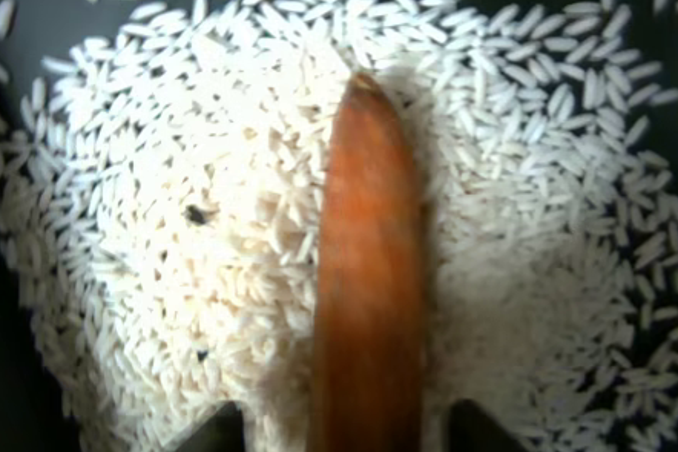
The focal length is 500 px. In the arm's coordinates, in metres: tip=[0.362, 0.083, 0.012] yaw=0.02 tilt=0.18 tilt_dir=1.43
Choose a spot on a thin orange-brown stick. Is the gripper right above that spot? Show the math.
Thin orange-brown stick: pixel (371, 311)
Where the gripper would land: (337, 426)
Offset right in the image ≈ 0.005 m
Offset up in the image ≈ 0.025 m
Image right, in the arm's axes = (cos(yaw), sin(yaw)) = (cos(0.02), sin(0.02)) = (1.000, 0.020)
Image up, in the arm's axes = (-sin(yaw), cos(yaw)) = (-0.020, 1.000)
Move = offset right × image right + offset up × image up = 0.005 × (1.000, 0.020) + 0.025 × (-0.020, 1.000) = (0.005, 0.025) m
Target = tip + move = (0.362, 0.083) + (0.005, 0.025) = (0.367, 0.108) m
Distance to move = √(0.005² + 0.025²) = 0.025 m
Lined up (within 0.02 m)? 0.025 ≥ 0.02, so no
